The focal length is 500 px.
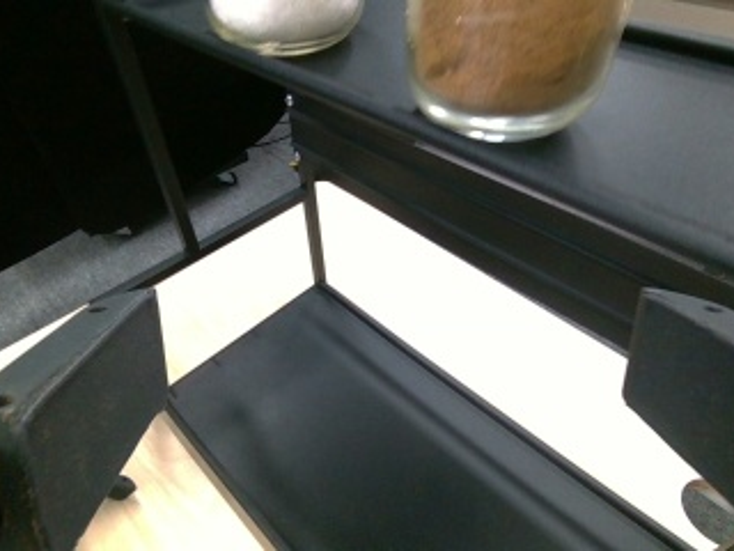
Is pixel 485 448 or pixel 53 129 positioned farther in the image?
pixel 53 129

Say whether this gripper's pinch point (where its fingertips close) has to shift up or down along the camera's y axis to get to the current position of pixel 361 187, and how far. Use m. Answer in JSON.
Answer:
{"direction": "up", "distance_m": 0.071}

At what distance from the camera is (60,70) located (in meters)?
1.142

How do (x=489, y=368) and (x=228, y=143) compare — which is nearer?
(x=489, y=368)

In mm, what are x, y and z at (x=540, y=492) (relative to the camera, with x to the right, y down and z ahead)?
(128, 160, 371)

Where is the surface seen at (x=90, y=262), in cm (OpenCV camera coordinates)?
(-90.9, -4.2, 160.5)

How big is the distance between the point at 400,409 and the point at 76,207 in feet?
4.298

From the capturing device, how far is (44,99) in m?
1.155

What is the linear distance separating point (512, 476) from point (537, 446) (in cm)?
3.2

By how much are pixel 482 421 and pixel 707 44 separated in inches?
12.07

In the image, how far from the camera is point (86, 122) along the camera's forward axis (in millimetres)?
1252

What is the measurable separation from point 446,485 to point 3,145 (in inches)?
53.02

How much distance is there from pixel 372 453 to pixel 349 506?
1.74 inches

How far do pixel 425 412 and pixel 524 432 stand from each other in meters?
0.079

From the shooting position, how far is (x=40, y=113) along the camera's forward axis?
1167mm

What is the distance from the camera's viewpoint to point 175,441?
39.9 cm

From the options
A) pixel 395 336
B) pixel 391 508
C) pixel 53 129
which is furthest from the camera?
pixel 53 129

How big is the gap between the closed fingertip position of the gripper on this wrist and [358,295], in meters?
0.383

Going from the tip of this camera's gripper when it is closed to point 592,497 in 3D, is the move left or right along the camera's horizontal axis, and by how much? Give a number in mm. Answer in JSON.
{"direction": "right", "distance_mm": 160}

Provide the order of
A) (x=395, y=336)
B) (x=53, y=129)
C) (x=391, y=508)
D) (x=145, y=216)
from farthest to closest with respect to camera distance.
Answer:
1. (x=145, y=216)
2. (x=53, y=129)
3. (x=395, y=336)
4. (x=391, y=508)

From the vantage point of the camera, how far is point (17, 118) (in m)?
1.179

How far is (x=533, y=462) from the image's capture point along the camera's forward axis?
388mm

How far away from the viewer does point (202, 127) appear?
1.486 meters

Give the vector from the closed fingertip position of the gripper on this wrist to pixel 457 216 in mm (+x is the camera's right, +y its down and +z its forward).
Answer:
(50, -42, 192)

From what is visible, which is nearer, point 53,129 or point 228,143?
point 53,129

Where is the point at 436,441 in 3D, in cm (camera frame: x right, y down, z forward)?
(5.6, 13.3, 39.9)

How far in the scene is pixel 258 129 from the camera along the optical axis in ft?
5.395
